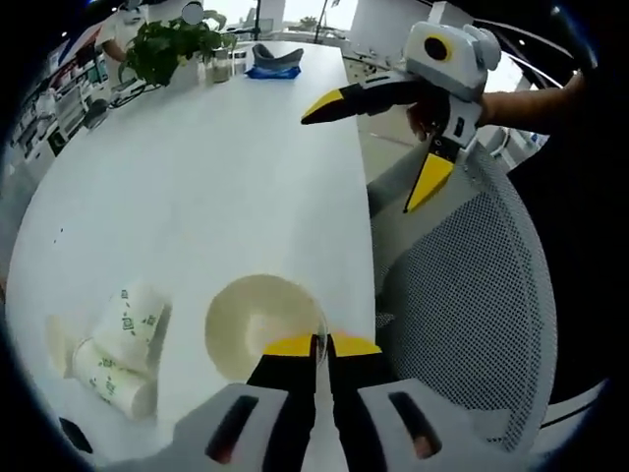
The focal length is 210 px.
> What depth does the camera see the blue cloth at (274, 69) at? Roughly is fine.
488 millimeters, roughly.
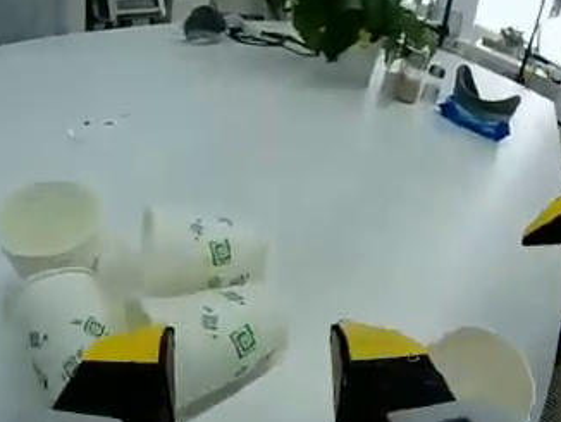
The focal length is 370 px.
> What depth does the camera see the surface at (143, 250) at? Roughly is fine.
226 millimeters, roughly.
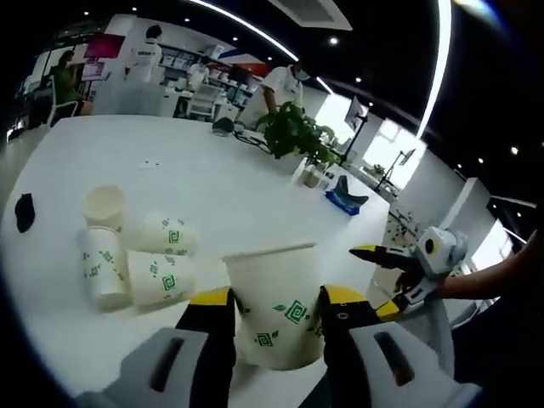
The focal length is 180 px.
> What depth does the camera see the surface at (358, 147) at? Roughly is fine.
5027 millimeters, roughly.
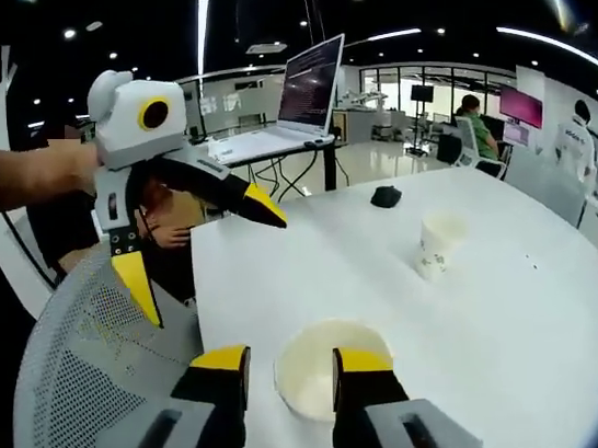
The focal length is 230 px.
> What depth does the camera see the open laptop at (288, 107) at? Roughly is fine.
636 millimeters, roughly.
